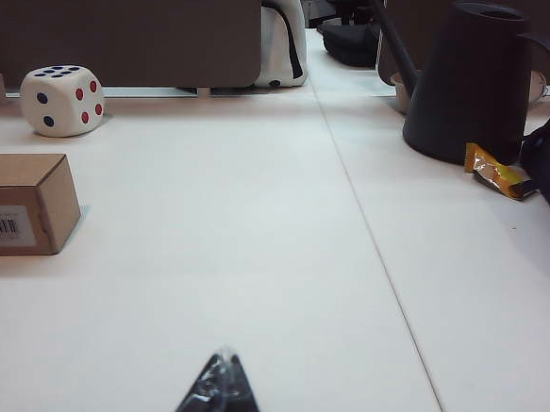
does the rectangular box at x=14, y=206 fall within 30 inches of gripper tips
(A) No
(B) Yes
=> B
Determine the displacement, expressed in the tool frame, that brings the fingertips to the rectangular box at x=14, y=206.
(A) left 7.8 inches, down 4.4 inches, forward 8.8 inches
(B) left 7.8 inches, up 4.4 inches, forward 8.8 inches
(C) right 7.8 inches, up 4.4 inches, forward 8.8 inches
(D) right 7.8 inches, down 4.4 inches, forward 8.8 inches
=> A
